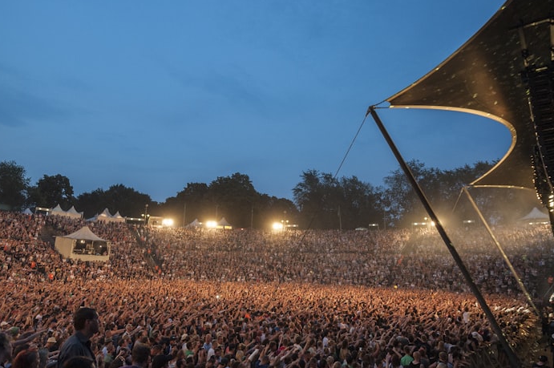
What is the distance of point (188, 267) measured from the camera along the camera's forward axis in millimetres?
31136

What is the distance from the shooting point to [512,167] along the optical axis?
1340cm

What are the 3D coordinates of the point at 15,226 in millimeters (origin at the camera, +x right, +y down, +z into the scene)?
(-19806, 3215, 26901)

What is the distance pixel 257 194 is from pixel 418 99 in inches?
2402

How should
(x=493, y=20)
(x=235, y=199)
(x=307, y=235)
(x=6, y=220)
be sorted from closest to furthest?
(x=493, y=20)
(x=6, y=220)
(x=307, y=235)
(x=235, y=199)

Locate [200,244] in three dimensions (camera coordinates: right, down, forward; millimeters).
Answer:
(-7934, 6277, 37531)

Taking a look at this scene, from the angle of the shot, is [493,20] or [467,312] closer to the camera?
[493,20]

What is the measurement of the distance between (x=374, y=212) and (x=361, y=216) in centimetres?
221

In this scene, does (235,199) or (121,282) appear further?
(235,199)

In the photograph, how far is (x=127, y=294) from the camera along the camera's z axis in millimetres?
14510

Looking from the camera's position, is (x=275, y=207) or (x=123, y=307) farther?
(x=275, y=207)

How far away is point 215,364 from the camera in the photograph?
21.4 ft

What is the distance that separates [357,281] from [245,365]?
24374 millimetres

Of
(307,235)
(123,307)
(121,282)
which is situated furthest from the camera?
(307,235)

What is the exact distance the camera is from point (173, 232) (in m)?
39.8

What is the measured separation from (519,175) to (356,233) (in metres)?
27.5

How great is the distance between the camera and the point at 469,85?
8.07 meters

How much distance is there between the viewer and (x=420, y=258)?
30466mm

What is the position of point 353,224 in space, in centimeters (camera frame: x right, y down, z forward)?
(1245, 660, 6105)

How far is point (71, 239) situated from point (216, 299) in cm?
1974

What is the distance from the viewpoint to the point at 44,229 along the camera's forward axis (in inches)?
1212

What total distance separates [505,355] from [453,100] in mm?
6850

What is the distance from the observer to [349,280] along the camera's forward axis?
29.0 metres
